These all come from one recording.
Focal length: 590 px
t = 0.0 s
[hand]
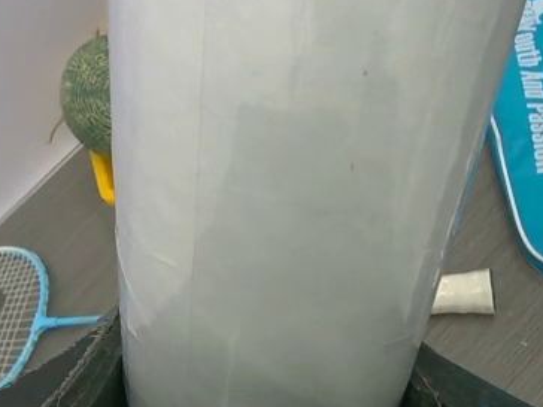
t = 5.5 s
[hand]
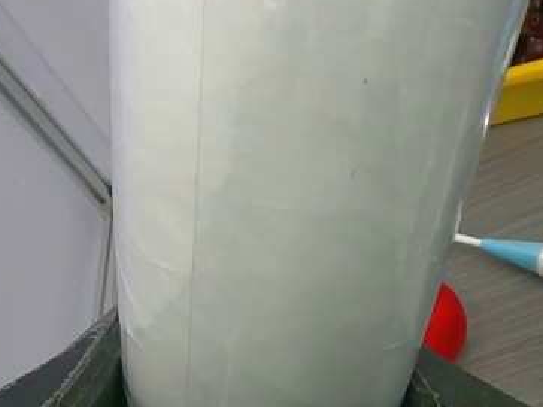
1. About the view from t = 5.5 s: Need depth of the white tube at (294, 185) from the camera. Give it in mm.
roughly 70 millimeters
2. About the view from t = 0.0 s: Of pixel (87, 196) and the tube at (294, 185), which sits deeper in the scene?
pixel (87, 196)
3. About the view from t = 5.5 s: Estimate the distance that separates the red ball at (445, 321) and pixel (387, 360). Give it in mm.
roughly 309 millimeters
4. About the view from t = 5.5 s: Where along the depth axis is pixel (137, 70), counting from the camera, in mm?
roughly 75 millimeters
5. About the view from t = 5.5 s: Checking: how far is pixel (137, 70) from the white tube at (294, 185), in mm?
roughly 25 millimeters
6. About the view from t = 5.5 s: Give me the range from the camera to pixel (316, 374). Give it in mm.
roughly 82 millimeters
